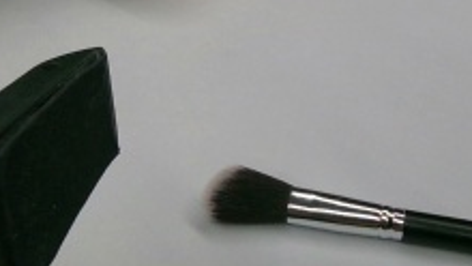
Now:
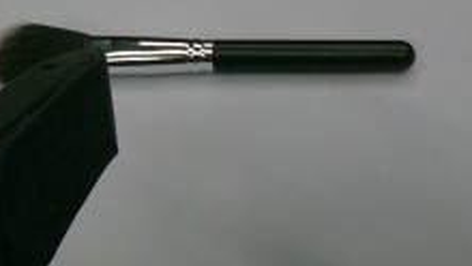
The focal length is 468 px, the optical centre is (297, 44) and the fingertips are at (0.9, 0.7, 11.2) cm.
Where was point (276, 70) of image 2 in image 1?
[463, 250]
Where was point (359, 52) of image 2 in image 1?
out of view
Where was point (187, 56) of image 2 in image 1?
[379, 223]
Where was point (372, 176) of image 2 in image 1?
out of view
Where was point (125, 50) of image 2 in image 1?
[322, 207]
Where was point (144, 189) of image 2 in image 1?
out of view
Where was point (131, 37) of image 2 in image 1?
[328, 194]
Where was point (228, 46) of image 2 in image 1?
[419, 219]
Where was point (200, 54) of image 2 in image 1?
[392, 223]
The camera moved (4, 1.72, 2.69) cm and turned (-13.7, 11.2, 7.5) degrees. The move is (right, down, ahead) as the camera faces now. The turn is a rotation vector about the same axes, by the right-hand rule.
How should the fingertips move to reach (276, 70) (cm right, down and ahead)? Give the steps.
Match in image 1: (463, 250)
Lens distortion: small
With the camera's turn undone = (463, 250) rotated by (13.7, -11.2, -7.5) degrees = (374, 106)
Shift in x = 374 - 276 = 98 px
Pixels from centre = 374 - 297 = 77 px
Depth = (focal length × move right - pixels from centre × move ahead) / shift = (468 × 4 - 77 × 2.69) / 98 = (1872 - 207.13) / 98 = 1664.87 / 98 = 17.0 cm
Right of the camera = (x - centre x) × depth / focal length = (276 - 297) × 17.0 / 468 = -0.8 cm
Down from the camera = (y - centre y) × depth / focal length = (70 - 44) × 17.0 / 468 = 0.9 cm
Offset = (right, down, depth) - fingertips = (-0.8, 0.9, 17.0) - (0.9, 0.7, 11.2) = (-1.7, 0.2, 5.8) cm
Between the fingers? no
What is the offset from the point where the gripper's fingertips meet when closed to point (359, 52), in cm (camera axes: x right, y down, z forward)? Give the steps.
Match in image 1: out of view, so can't triangulate
Depth by eye ≈ 16.9 cm
Right of the camera = (x - centre x) × depth / focal length = (359 - 297) × 16.9 / 468 = 2.2 cm
Down from the camera = (y - centre y) × depth / focal length = (52 - 44) × 16.9 / 468 = 0.3 cm
Offset = (right, down, depth) - fingertips = (2.2, 0.3, 16.9) - (0.9, 0.7, 11.2) = (1.3, -0.4, 5.7) cm
Between the fingers? no
